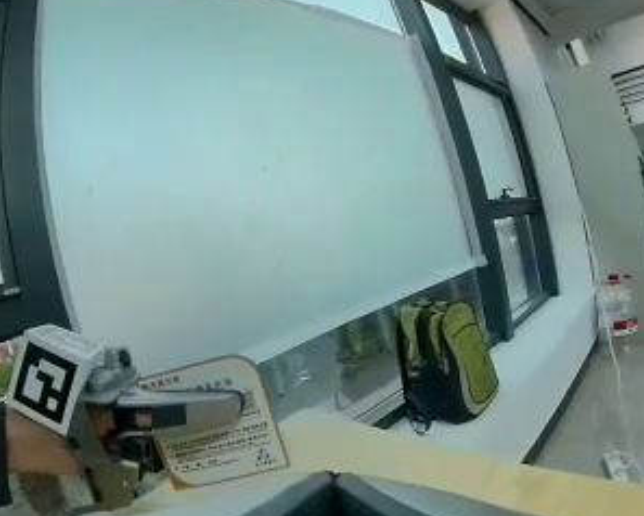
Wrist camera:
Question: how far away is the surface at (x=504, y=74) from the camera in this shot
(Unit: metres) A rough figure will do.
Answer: 2.08

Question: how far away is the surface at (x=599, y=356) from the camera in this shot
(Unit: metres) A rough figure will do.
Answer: 1.60

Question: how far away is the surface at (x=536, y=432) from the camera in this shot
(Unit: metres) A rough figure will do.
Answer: 1.03

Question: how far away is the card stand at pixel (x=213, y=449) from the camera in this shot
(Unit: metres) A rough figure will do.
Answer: 0.25

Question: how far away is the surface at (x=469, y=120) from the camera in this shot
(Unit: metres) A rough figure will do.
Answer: 1.75

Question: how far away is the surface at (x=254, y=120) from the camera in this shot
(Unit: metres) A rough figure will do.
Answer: 0.99

